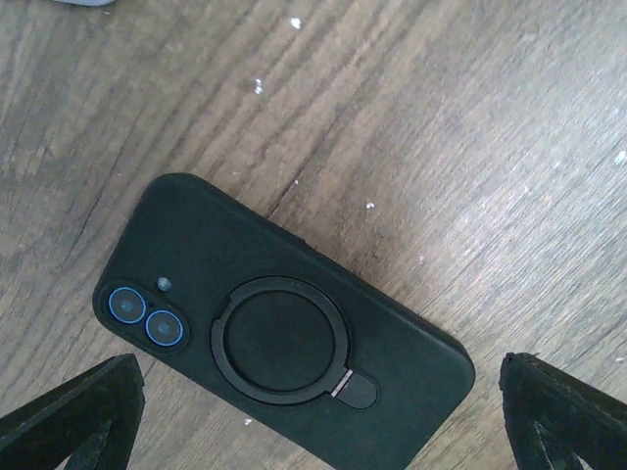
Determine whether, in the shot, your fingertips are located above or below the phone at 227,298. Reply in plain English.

The fingertips appear below the phone at 227,298 in the shot.

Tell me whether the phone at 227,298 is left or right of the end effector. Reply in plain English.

To grasp the phone at 227,298, the jaws have to slide left.

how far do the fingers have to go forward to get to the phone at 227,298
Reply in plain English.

Projected onto the approach axis, the distance from the fingertips to the phone at 227,298 comes to 56 millimeters.

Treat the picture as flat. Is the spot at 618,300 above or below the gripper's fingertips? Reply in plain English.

In the picture, the spot at 618,300 is above the gripper's fingertips.

